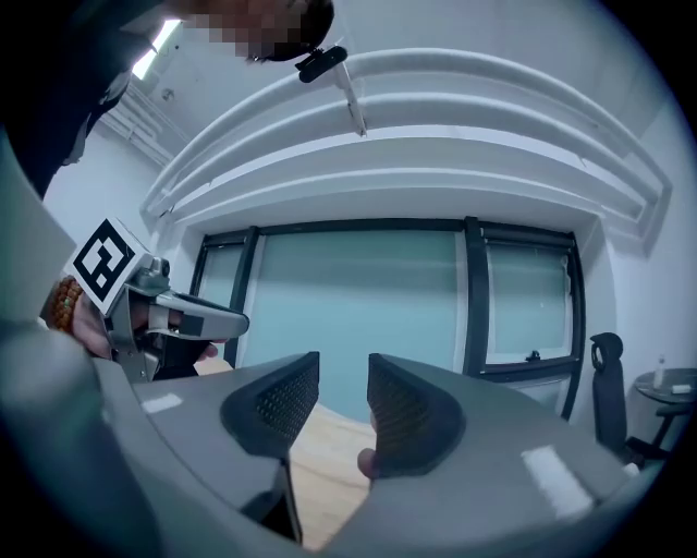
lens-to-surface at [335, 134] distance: 64.6 centimetres
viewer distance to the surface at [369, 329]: 91.4 centimetres
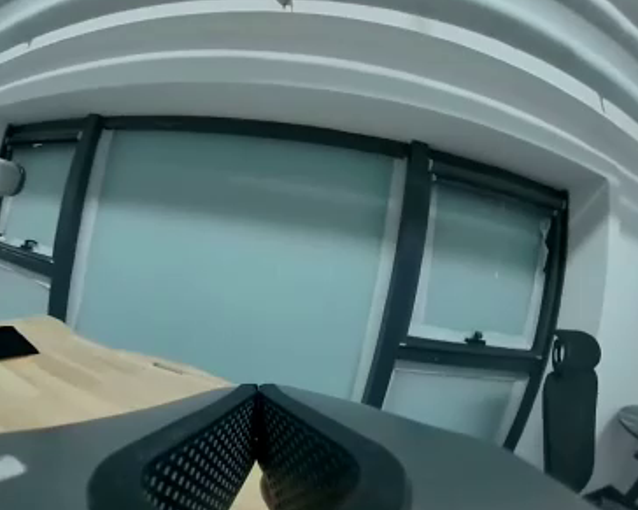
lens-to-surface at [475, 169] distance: 111.8 centimetres
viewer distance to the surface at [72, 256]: 99.0 centimetres
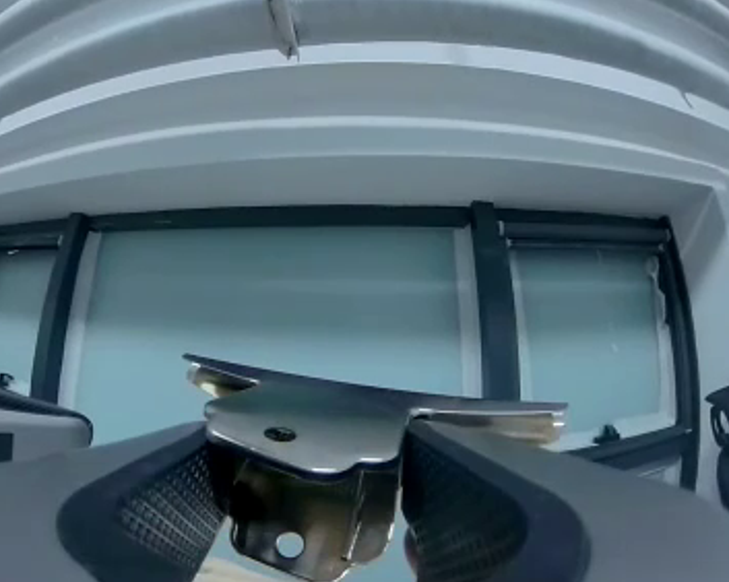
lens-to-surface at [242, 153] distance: 76.5 centimetres
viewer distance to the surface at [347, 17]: 56.4 centimetres
